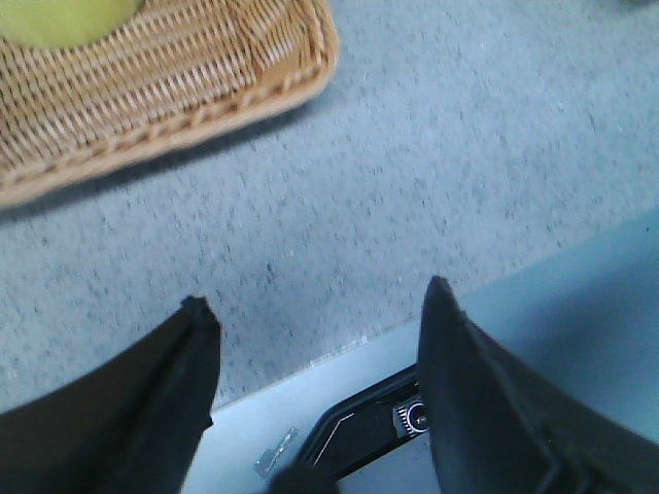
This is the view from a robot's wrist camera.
Prompt: Find the depth of the surface at (x=54, y=63). I need it in cm. Digits only.
Response: 30.7

Prompt: what's the real distance the surface at (x=501, y=85) to the surface at (x=486, y=164)
I need it in cm. Digits only.
Response: 5.9

Prompt: Could you work out the distance between the surface at (x=187, y=64) and the surface at (x=634, y=466), in cm? Digits only.
Response: 30.7

Prompt: From where this photo was taken, how far away is the surface at (x=347, y=204), in cm? Digits only.
Response: 31.6

Prompt: Need depth of the surface at (x=634, y=466) from the camera. I need it in cm. Digits only.
Response: 6.2

Prompt: How much distance separates the camera from the surface at (x=197, y=294), in cm? Digits only.
Response: 29.5

Prompt: Depth reading at the surface at (x=187, y=64), in cm? Digits only.
Response: 31.2

